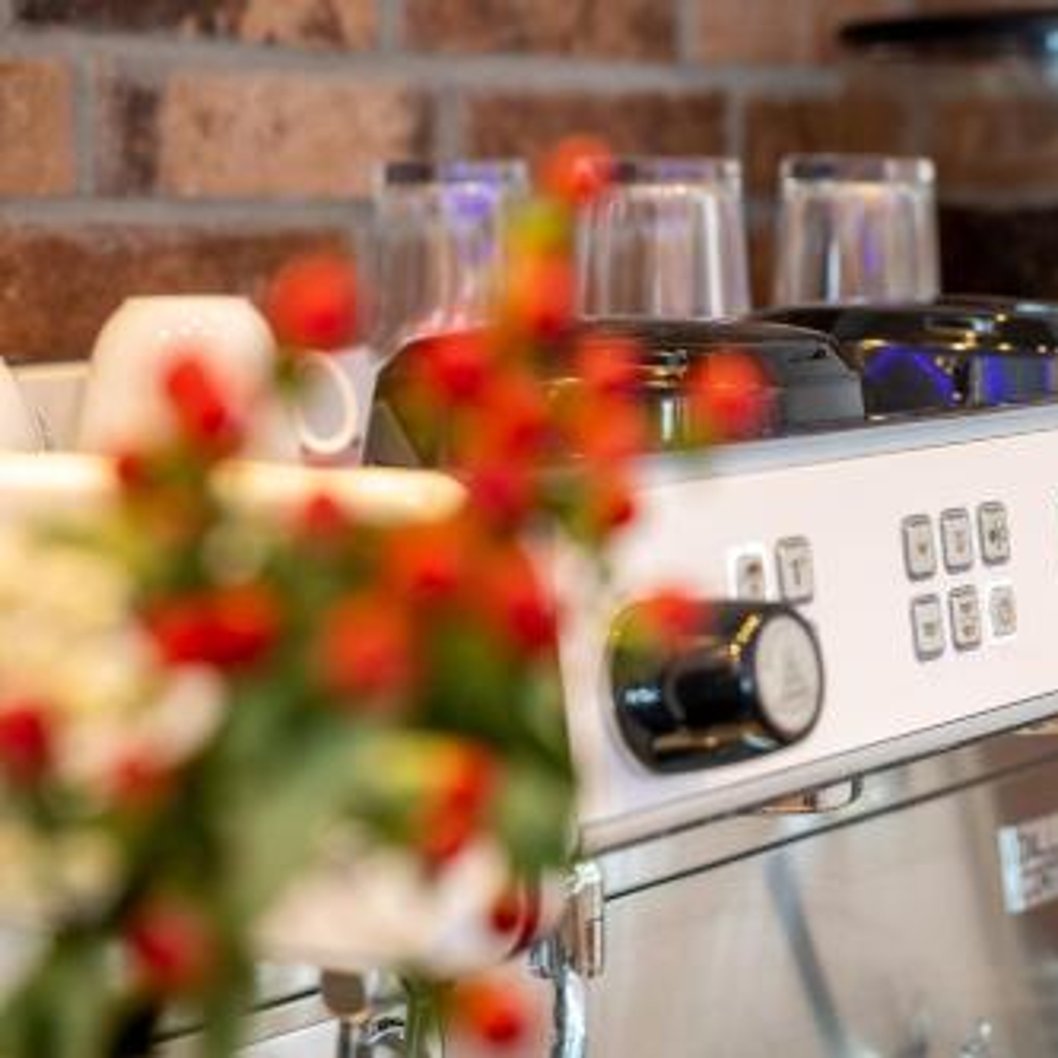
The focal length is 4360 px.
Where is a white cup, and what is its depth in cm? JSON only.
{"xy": [233, 373], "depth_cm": 195.2}
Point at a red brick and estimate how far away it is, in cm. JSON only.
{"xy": [255, 135], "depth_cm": 235.0}
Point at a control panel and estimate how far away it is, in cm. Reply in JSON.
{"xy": [989, 573], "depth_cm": 181.8}
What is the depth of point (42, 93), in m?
2.200
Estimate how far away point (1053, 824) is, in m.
2.375
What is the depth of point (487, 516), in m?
1.355
